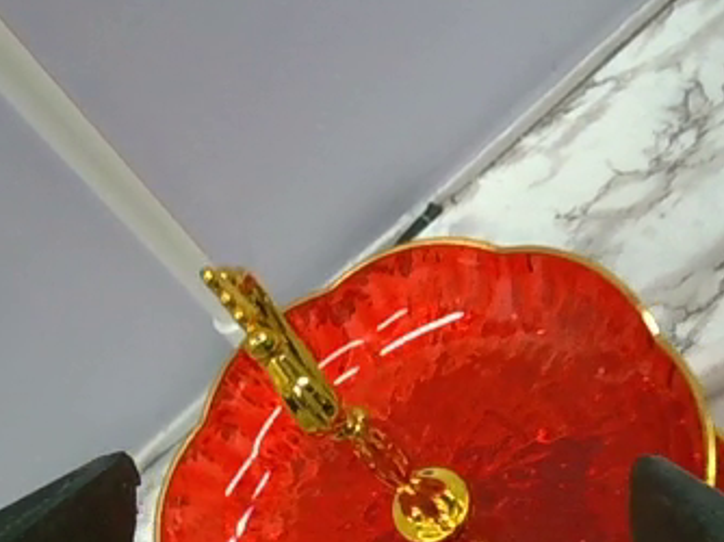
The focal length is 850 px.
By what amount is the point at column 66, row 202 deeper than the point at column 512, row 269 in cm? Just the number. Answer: 24.7
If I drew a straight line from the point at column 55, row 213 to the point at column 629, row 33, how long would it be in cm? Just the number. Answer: 45.4
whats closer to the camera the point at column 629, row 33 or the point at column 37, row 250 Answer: point at column 37, row 250
